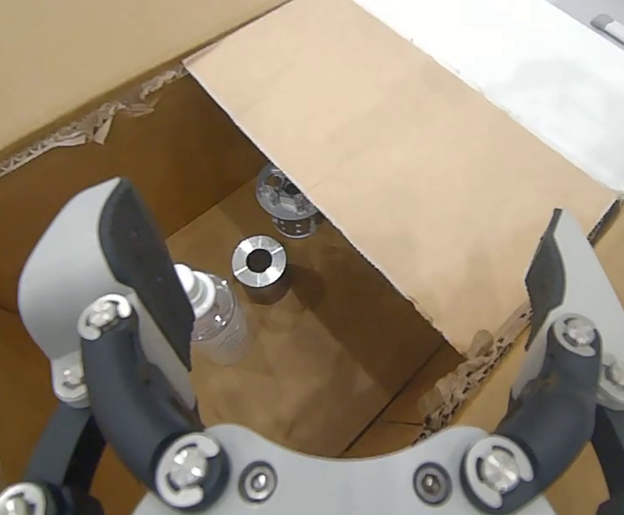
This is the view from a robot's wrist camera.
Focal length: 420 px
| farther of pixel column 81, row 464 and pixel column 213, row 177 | pixel column 213, row 177 |
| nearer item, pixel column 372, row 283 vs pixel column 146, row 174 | pixel column 146, row 174 |
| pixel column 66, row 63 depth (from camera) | 9.2 inches |
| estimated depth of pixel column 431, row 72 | 9.1 inches |
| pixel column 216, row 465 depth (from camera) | 2.6 inches |
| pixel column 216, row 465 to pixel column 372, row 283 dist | 11.4 inches |
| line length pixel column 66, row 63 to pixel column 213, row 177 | 5.5 inches |
